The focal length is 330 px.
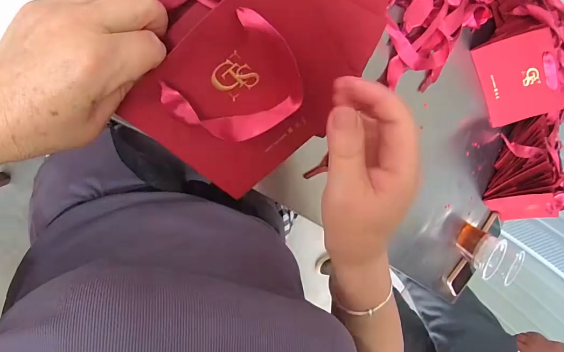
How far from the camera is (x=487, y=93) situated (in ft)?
1.34

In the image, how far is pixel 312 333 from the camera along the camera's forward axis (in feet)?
0.68

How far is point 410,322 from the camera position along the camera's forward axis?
1.16 meters

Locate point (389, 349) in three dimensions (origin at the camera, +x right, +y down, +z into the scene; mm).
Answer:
(114, 160, 277)

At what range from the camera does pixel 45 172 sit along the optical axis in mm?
287

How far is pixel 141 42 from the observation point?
0.14 meters

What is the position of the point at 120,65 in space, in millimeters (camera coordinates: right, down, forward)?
(-71, -53, 133)

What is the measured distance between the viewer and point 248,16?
0.18m

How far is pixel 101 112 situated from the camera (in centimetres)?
15.6

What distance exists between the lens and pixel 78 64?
0.393 feet

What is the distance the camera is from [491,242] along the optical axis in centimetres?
44.9
